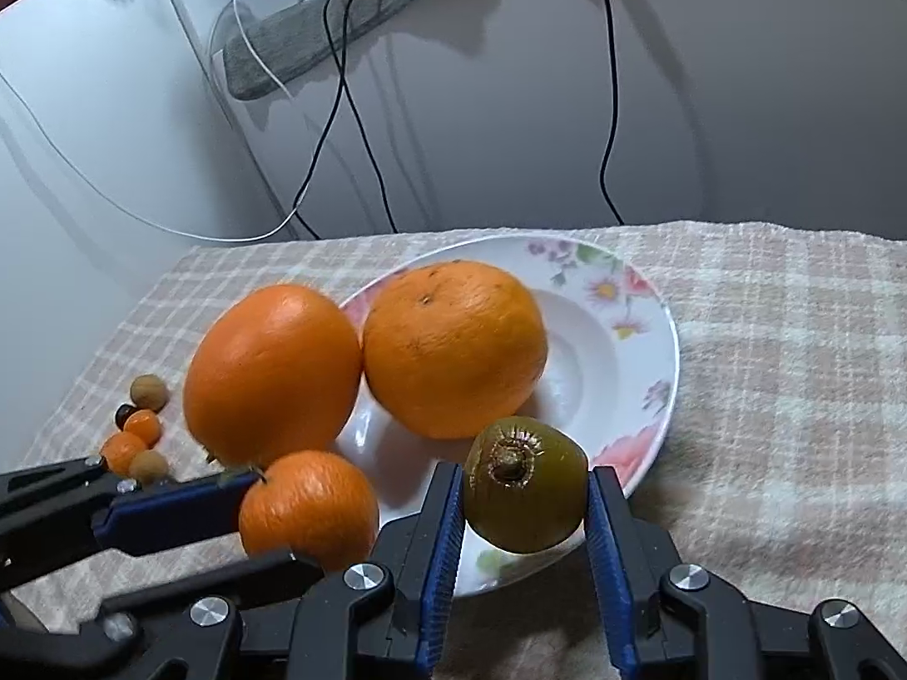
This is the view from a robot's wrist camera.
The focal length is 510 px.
Operator: What displacement of the greenish-brown kiwi-like fruit located at (526, 495), in camera-frame left/right, up/down and forward/back, would make it coincide with the checked cloth located at (890, 408)?
Robot: Right by 14.6 cm; up by 0.8 cm; forward by 5.6 cm.
Operator: Does the width of the greenish-brown kiwi-like fruit located at (526, 495) exceed 1 cm?
Robot: Yes.
